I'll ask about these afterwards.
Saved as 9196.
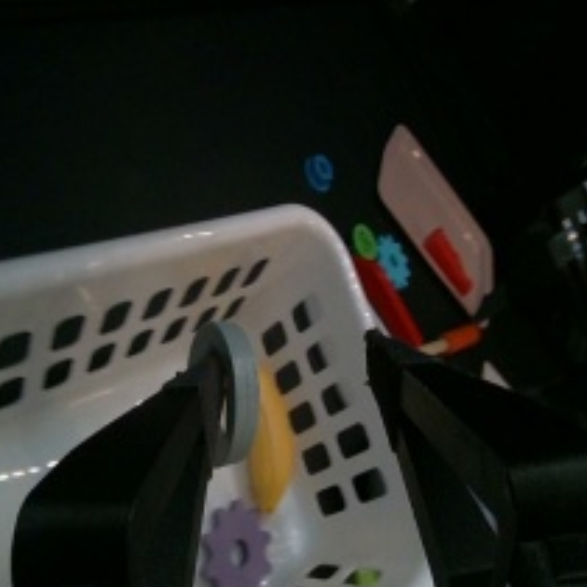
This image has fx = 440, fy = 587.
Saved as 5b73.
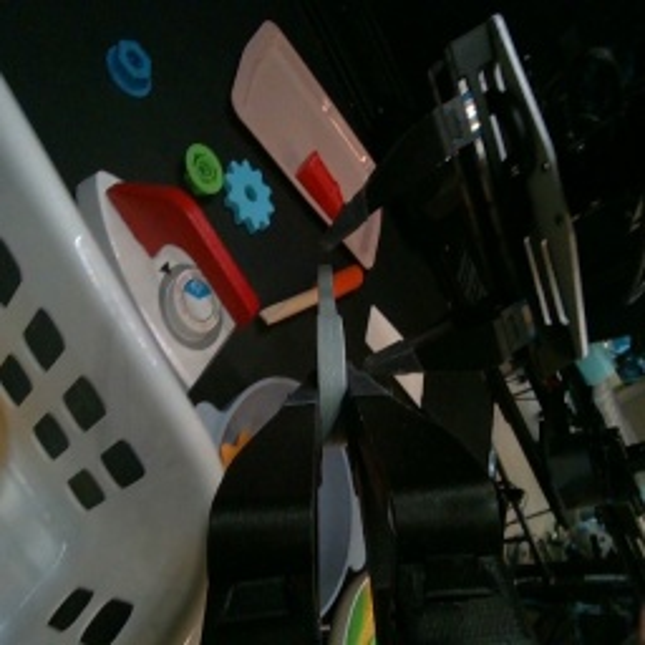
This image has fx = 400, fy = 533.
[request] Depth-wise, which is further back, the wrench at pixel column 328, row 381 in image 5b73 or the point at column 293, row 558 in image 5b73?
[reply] the wrench at pixel column 328, row 381 in image 5b73
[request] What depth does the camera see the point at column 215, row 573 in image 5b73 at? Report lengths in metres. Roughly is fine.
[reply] ~0.07 metres
